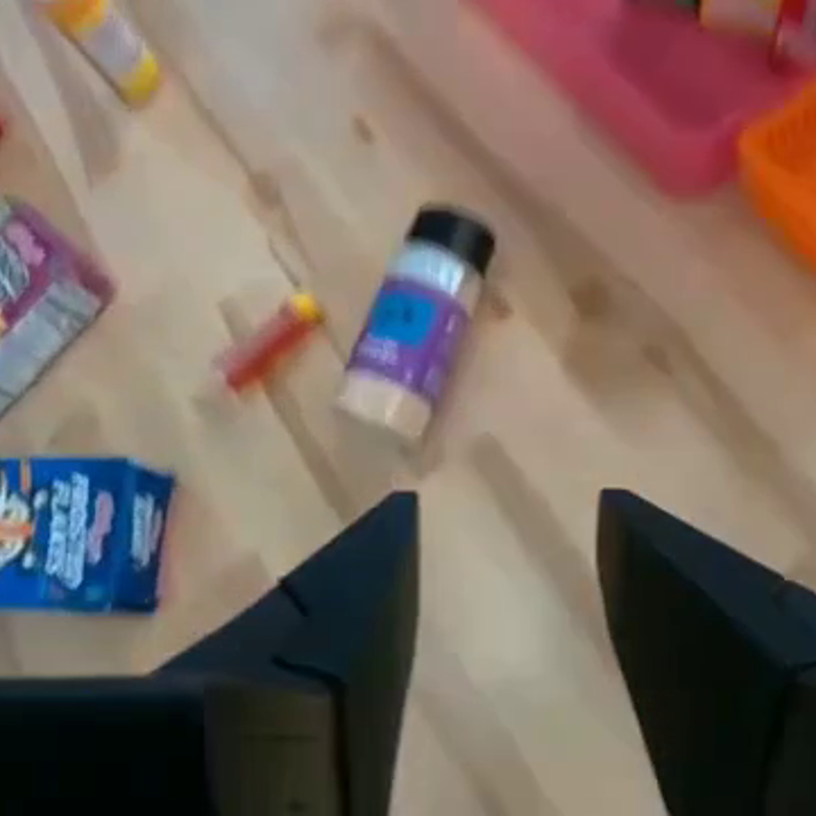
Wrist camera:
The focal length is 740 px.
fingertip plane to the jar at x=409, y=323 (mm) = 232
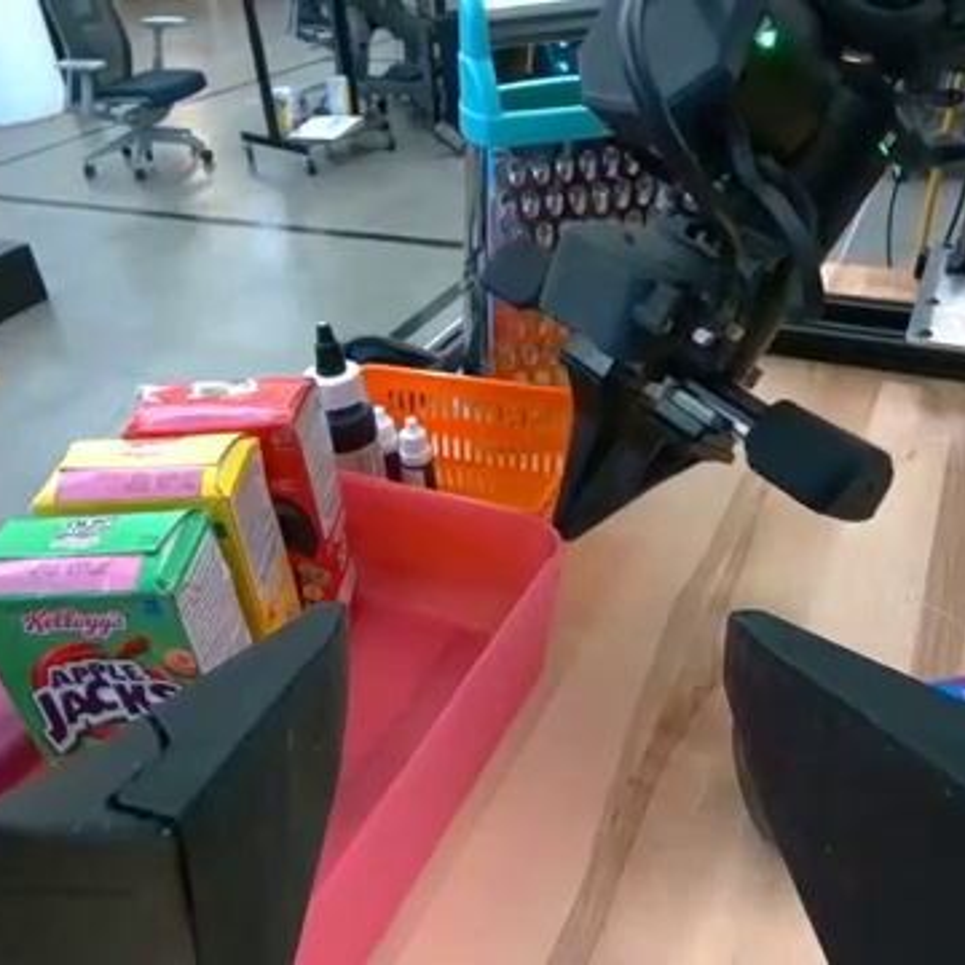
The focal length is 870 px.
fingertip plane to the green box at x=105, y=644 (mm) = 147
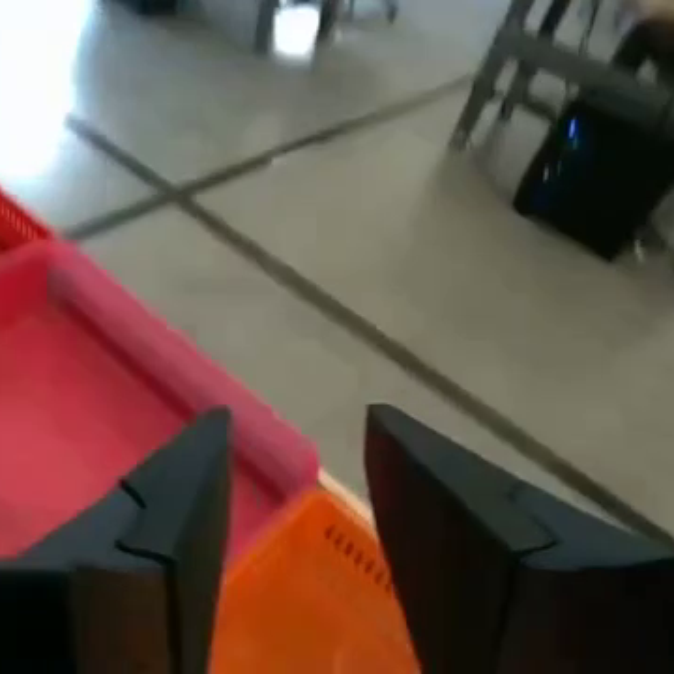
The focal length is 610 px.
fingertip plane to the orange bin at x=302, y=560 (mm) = 195
